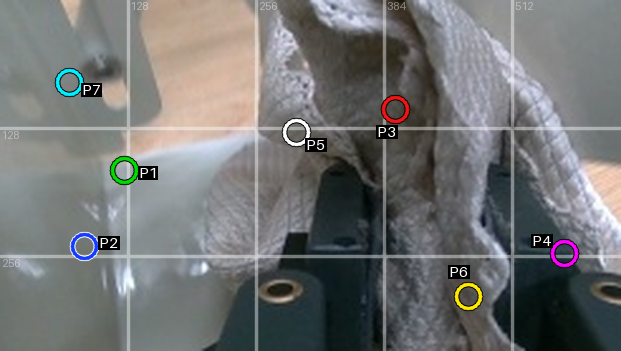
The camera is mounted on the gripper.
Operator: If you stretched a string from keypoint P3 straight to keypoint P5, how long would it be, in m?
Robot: 0.018 meters
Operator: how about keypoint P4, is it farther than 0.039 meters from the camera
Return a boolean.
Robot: True
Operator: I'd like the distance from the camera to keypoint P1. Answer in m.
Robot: 0.174 meters
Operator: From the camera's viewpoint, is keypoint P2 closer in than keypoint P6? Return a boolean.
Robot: False
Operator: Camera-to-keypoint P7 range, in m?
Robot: 0.146 meters
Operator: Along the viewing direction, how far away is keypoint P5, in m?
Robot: 0.098 meters
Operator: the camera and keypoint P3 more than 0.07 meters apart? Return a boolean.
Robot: True
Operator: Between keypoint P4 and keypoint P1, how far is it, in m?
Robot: 0.138 meters
